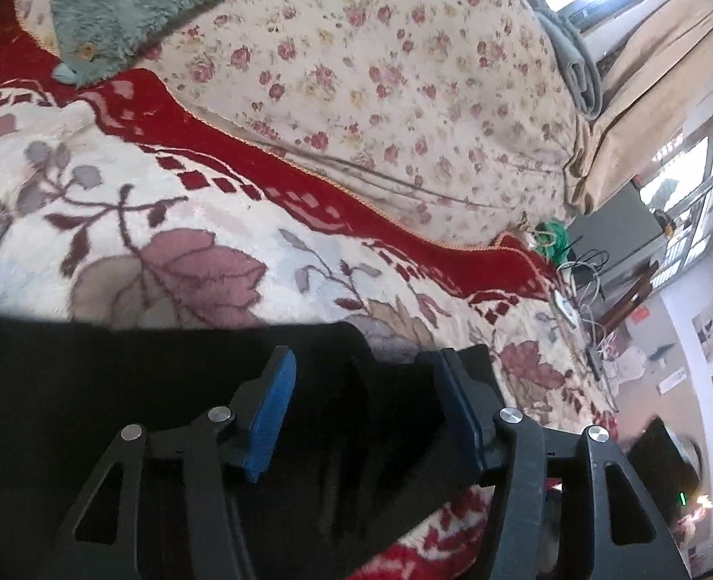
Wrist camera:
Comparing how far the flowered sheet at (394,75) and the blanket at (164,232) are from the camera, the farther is the flowered sheet.
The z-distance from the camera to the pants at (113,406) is 95mm.
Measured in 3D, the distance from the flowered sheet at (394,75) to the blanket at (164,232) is 406mm.
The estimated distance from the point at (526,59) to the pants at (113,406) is 744mm.
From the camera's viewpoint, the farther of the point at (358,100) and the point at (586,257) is the point at (586,257).
